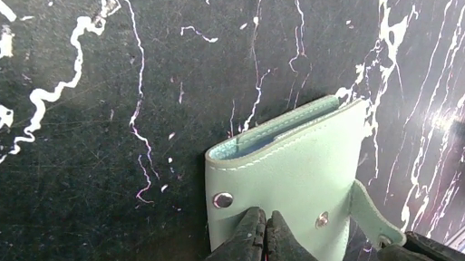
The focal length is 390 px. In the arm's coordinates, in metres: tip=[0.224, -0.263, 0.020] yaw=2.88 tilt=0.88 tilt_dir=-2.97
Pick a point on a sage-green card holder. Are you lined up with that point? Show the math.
Sage-green card holder: at (291, 166)
Where the gripper would land if lowered vertically: (245, 206)
Offset right in the picture ≈ 0.015 m
Offset up in the picture ≈ 0.017 m
Picture right, in the arm's axes = (cos(yaw), sin(yaw)) = (cos(2.88), sin(2.88)) = (-0.966, 0.259)
Picture up, in the arm's axes = (-sin(yaw), cos(yaw)) = (-0.259, -0.966)
Move = offset right · picture right + offset up · picture up = 0.015 · (-0.966, 0.259) + 0.017 · (-0.259, -0.966) = (-0.019, -0.013) m
Target = tip + move = (0.224, -0.263) + (-0.019, -0.013) = (0.205, -0.276) m
Length of the move = √((-0.019)² + (-0.013)²) = 0.023 m
Lined up (within 0.02 m)? 0.023 ≥ 0.02, so no
